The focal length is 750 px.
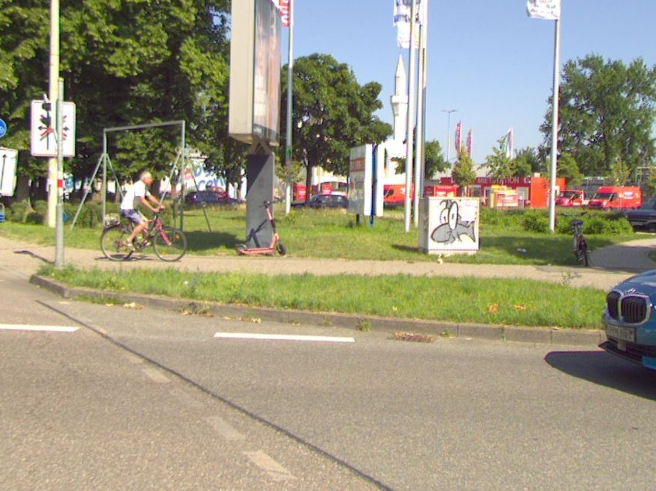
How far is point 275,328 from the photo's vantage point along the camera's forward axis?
8.60 meters

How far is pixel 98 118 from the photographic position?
4237 cm

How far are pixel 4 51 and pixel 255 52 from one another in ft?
99.8

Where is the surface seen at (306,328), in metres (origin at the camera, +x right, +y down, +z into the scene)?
(-0.26, 0.90, 8.64)

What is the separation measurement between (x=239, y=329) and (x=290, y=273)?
374 cm

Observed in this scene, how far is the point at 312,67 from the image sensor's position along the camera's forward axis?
131ft

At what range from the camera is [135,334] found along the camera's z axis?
7859 millimetres

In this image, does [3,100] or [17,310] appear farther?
[3,100]

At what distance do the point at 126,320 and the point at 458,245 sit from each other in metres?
9.59

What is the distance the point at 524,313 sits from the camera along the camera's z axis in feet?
28.3

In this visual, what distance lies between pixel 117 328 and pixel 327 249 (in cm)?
905

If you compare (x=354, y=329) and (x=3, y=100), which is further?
(x=3, y=100)

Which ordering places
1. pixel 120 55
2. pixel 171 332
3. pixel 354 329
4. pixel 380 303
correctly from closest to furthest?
pixel 171 332, pixel 354 329, pixel 380 303, pixel 120 55

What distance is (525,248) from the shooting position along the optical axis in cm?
1850

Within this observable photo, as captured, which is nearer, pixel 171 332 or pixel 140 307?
pixel 171 332

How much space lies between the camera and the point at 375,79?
134 feet

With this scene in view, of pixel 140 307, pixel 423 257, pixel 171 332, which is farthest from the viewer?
pixel 423 257

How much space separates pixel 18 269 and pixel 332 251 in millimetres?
6494

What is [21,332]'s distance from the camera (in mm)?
7668

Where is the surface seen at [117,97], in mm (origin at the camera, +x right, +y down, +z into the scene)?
(-12221, -8310, 42674)

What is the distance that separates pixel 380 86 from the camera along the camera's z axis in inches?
1595

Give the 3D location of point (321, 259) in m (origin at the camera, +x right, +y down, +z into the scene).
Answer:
(-0.14, 0.27, 15.50)

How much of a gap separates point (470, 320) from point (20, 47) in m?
36.5
